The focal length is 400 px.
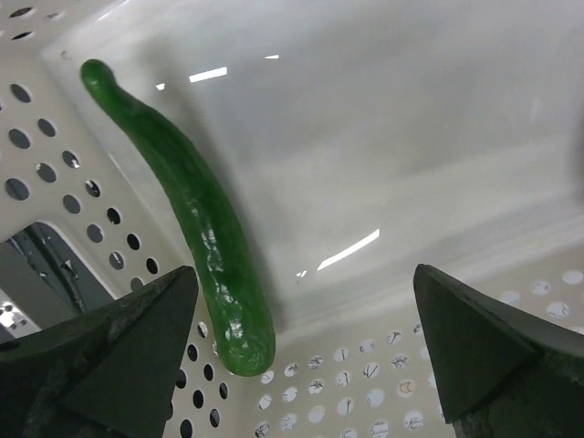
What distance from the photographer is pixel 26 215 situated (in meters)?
0.142

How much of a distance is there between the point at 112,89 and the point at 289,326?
15.3 cm

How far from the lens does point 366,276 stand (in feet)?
0.693

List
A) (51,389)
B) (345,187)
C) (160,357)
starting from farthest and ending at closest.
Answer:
1. (345,187)
2. (160,357)
3. (51,389)

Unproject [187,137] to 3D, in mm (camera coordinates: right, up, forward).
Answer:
(-48, 38, 184)

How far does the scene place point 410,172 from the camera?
0.605ft

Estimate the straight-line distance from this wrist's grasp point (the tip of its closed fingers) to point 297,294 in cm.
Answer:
7.4

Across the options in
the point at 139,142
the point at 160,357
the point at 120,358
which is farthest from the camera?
the point at 139,142

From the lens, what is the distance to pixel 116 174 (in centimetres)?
19.1

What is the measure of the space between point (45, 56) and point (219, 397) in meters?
0.176

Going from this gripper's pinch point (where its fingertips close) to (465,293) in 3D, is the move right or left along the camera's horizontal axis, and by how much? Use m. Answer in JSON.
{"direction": "right", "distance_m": 0.042}

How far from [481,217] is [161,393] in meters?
0.161

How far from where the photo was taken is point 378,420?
0.555ft

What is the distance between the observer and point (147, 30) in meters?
0.164

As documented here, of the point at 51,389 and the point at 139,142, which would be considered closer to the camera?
the point at 51,389

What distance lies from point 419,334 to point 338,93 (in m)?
0.123

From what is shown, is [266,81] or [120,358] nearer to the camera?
[120,358]

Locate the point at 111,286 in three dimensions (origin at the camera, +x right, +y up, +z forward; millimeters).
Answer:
(-75, -28, 166)

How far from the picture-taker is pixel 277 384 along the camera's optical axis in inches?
8.39

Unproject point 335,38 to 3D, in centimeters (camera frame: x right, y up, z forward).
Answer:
(1.8, 7.4, 16.2)

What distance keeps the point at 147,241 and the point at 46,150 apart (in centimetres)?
5.9

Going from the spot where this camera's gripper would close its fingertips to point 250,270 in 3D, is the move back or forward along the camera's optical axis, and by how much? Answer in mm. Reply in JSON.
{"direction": "forward", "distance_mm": 47}

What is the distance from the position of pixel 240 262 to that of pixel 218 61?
0.297 ft

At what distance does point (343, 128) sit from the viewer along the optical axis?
178 mm

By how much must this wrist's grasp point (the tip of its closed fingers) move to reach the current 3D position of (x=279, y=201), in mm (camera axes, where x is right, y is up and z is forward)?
(-11, 29, 47)

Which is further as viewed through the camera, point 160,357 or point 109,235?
point 109,235

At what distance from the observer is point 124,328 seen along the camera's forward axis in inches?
3.59
